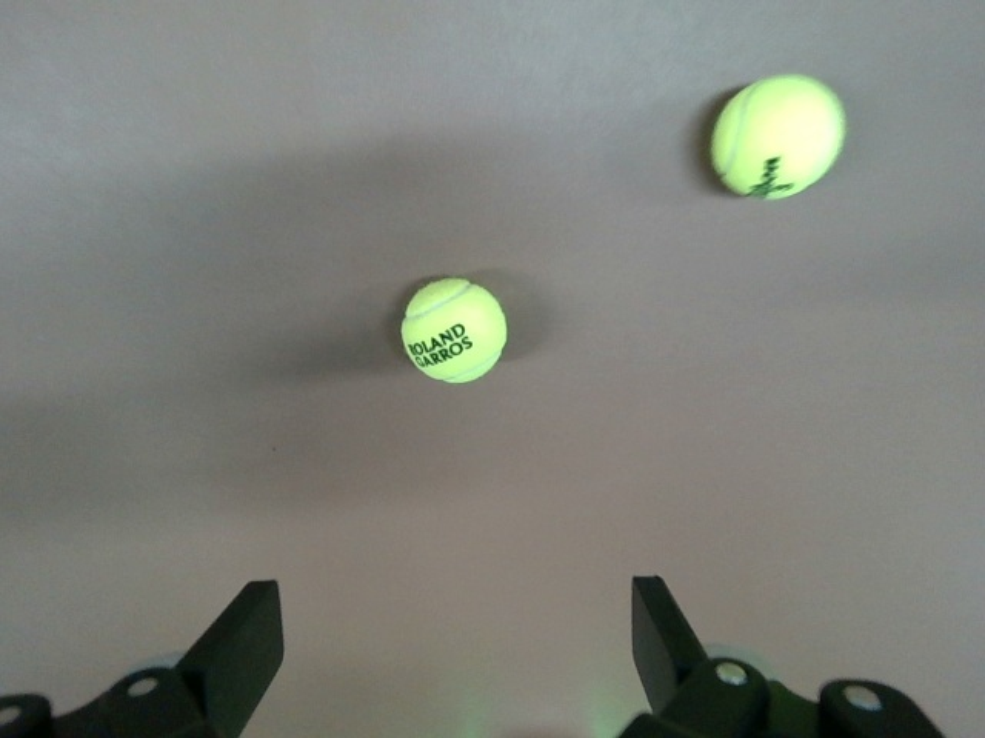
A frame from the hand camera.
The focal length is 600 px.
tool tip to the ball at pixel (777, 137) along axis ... 0.177 metres
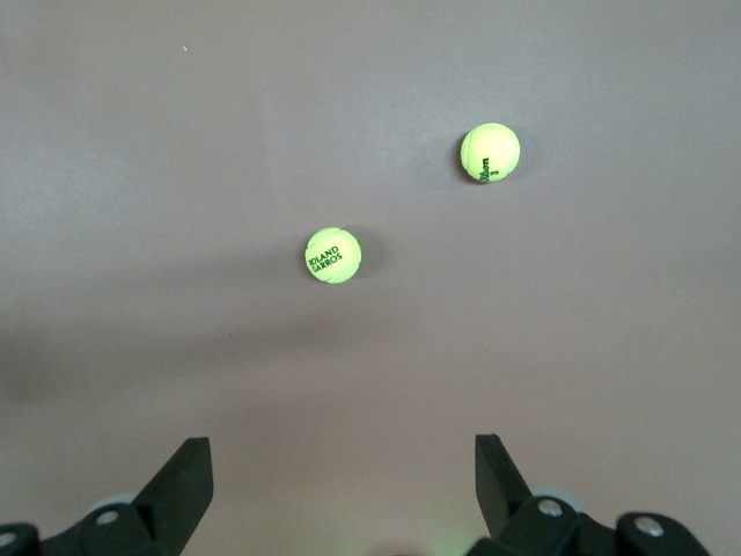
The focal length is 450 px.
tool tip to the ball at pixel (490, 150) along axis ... 0.363 metres
